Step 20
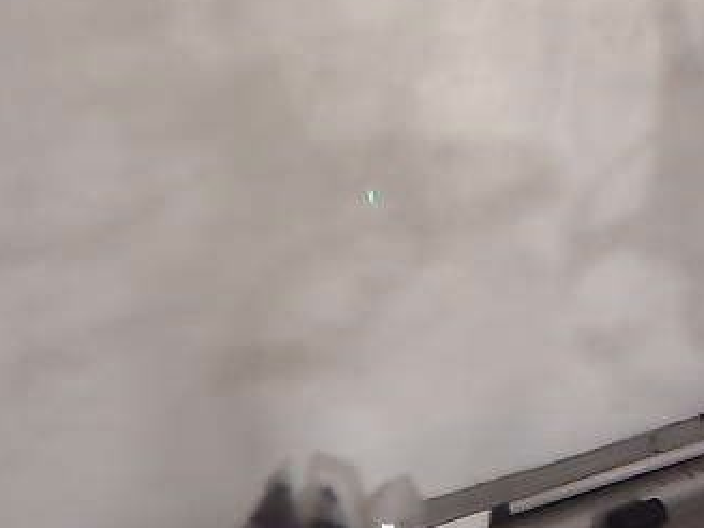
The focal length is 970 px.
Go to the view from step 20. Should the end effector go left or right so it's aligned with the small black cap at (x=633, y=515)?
right

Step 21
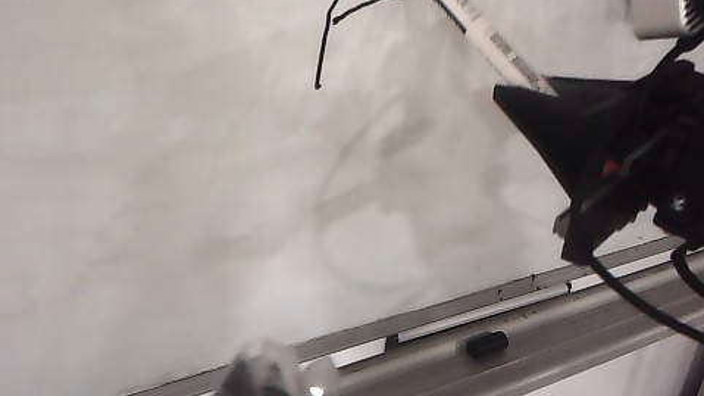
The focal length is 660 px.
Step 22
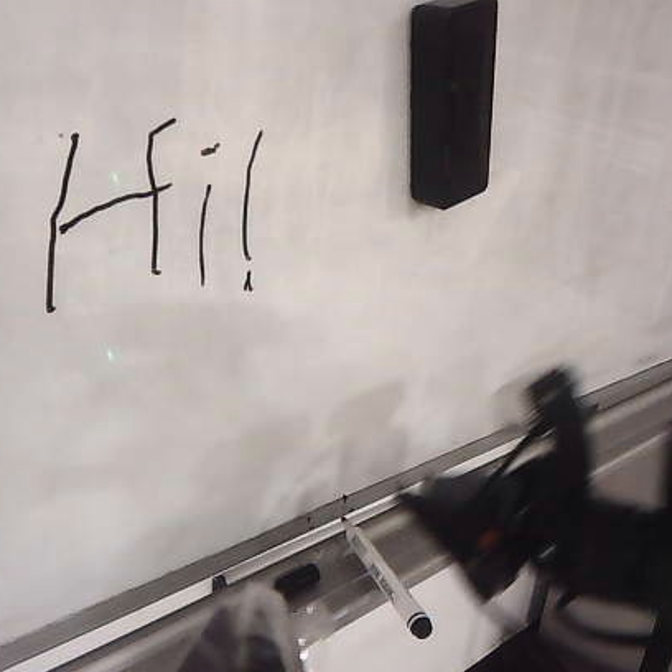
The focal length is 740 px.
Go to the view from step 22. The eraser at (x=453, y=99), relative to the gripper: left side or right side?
right

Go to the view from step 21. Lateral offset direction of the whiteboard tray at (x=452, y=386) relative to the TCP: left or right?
right

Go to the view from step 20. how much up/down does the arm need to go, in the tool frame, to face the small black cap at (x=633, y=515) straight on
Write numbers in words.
down by twenty-seven centimetres

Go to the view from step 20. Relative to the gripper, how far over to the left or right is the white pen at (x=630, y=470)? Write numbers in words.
right by fifteen centimetres

